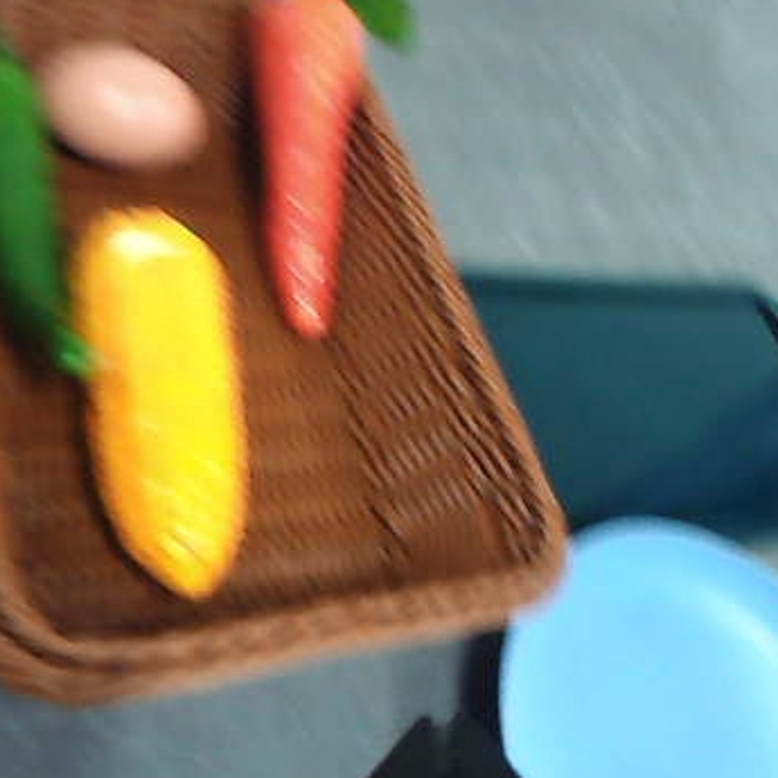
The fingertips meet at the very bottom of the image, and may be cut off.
Operator: Find the left/right offset of the red-orange carrot relative to the tips of the gripper. Report lengths in millimetres.
Robot: For the red-orange carrot: 58 mm left.
Operator: The empty blue plate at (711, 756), left or right of the fingertips, and how much, in millimetres?
Robot: From here, 108 mm right.
Operator: My fingers vs the yellow-orange corn: how far apart, left to right, in millimetres?
Robot: Something like 88 mm left.
Operator: Compute the distance between the fingertips and the green vegetable. Report lengths in millimetres.
Robot: 306 mm, roughly.
Operator: How much more forward travel do the fingers need to be level with the empty blue plate, in millimetres?
Robot: About 252 mm, forward only.
Operator: Before grasping, in my camera's picture, do I need to go up or down to point straight at the empty blue plate?
Robot: I'd say down.
